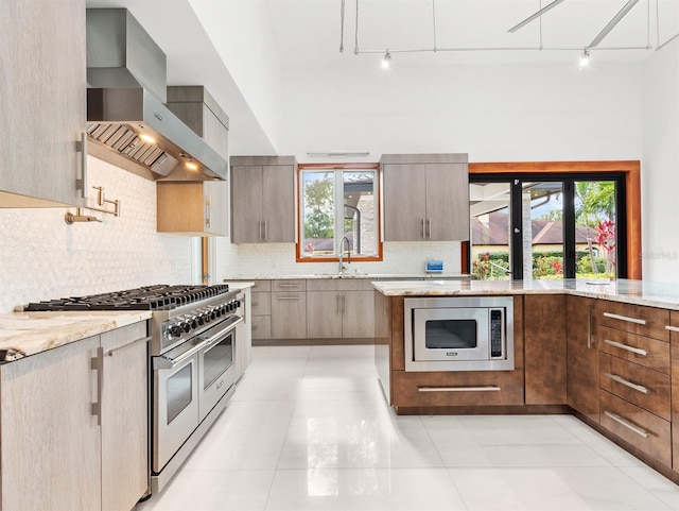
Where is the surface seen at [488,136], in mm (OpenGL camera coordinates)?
(2086, 1663, -6094)

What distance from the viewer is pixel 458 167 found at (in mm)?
5738

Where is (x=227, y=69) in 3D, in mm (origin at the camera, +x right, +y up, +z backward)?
(-803, 1331, -3123)

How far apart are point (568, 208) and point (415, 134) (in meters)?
2.44

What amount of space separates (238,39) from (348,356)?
3374 mm

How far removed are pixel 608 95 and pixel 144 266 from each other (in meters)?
6.36

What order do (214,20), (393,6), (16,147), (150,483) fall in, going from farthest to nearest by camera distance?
(393,6), (214,20), (150,483), (16,147)

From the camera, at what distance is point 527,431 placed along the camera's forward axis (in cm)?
279

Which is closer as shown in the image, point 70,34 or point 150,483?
point 70,34

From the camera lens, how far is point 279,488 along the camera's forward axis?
2.14 m

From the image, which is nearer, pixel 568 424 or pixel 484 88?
pixel 568 424

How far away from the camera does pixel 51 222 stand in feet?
7.16

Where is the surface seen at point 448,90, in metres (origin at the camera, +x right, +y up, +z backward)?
(1.53, 2.31, -6.11)

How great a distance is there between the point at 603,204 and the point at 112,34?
637cm

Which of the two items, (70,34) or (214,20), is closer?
(70,34)

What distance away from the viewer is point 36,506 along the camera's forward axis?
4.02ft

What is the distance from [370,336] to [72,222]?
12.6 ft

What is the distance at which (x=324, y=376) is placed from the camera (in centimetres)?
415

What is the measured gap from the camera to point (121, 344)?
5.71 feet

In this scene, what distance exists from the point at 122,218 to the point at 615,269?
21.0 feet

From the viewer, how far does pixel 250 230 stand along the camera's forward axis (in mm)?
5812

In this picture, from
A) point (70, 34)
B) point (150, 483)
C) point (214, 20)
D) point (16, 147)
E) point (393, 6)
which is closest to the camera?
point (16, 147)

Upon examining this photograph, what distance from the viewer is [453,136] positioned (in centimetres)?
611
